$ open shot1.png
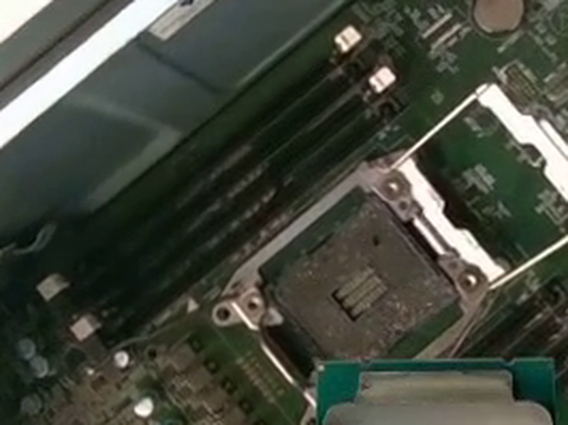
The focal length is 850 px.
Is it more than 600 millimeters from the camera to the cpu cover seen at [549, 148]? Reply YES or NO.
NO.

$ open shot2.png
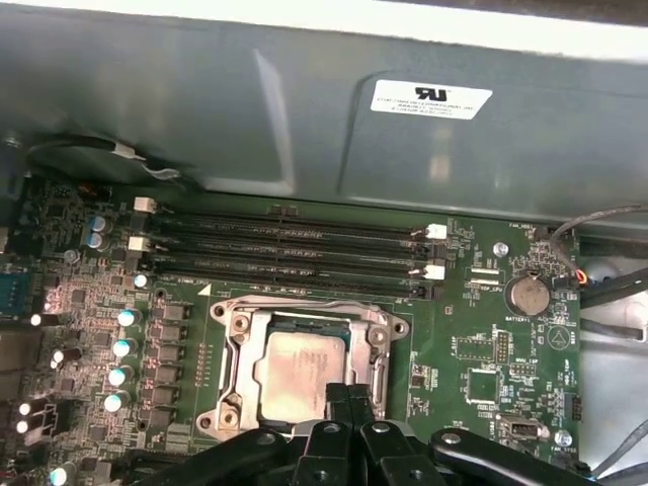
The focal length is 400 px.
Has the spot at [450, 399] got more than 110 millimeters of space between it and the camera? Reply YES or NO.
YES.

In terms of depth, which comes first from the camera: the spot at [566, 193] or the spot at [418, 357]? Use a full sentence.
The nearer to the camera, of the spot at [566, 193] and the spot at [418, 357], is the spot at [566, 193].

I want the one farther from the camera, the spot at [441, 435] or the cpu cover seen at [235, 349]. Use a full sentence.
Measured from the camera, the farther of the spot at [441, 435] and the cpu cover seen at [235, 349] is the cpu cover seen at [235, 349].

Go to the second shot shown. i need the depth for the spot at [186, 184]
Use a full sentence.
The estimated depth of the spot at [186, 184] from the camera is 218 millimeters.

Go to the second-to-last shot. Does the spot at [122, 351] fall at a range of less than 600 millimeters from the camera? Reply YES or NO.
YES.

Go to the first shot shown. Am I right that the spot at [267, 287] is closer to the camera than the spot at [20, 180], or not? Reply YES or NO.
NO.

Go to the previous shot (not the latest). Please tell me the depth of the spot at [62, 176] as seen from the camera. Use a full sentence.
As far as I can tell, the spot at [62, 176] is 301 millimeters from the camera.

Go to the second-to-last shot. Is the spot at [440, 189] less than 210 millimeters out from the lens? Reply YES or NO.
NO.

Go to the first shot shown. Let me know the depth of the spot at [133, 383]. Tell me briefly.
The spot at [133, 383] sits 349 millimeters from the camera.

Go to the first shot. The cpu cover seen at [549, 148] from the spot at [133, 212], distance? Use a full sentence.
From the cpu cover seen at [549, 148] to the spot at [133, 212] it is 167 millimeters.

